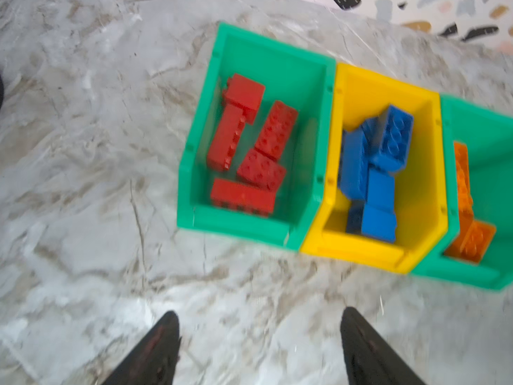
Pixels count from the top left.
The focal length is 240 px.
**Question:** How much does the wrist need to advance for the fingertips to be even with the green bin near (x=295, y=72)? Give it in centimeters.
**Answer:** 21.3 cm in the pointing direction.

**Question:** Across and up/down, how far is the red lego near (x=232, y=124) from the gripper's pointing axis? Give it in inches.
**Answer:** The alignment correction needed for the red lego near (x=232, y=124) in the gripper's frame is 1.2 in left and 1.2 in up.

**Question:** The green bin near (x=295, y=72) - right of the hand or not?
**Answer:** Yes

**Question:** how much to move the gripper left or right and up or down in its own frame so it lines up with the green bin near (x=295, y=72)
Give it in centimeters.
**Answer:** To center the green bin near (x=295, y=72) on the tool axis, the gripper moves 3.8 cm right and 7.7 cm up.

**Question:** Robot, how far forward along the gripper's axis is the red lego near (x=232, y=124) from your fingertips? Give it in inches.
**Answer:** That'd be 7.5 in.

